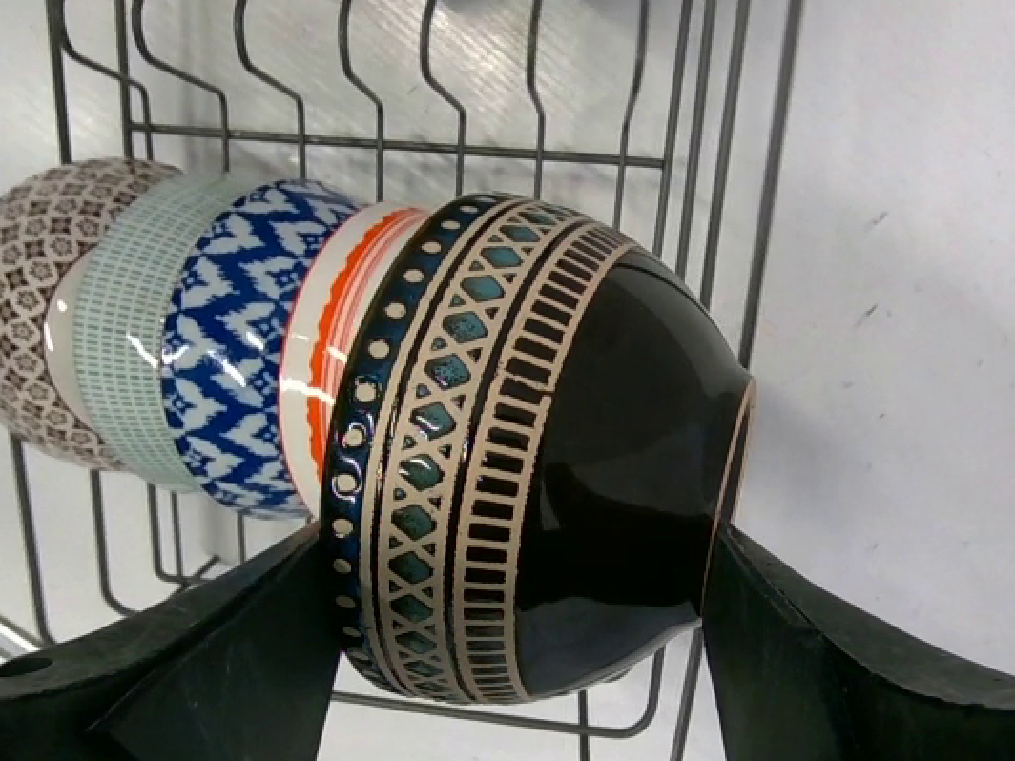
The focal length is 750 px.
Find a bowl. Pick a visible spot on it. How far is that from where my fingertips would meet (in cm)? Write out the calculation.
Where the fingertips would meet: pixel (523, 534), depth ≈ 14.9 cm
Bowl: pixel (16, 273), depth ≈ 22.1 cm
Ahead = object depth − fingertip depth = 22.1 − 14.9 = 7.2 cm
Right of the fingertips ≈ -15.4 cm
Down from the fingertips ≈ -6.8 cm
Total distance = √(ahead² + right² + down²) = √(7.2² + (-15.4)² + (-6.8)²) = 18.3 cm
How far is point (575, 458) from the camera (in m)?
0.12
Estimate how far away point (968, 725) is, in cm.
5.0
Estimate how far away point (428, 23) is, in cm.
28.3
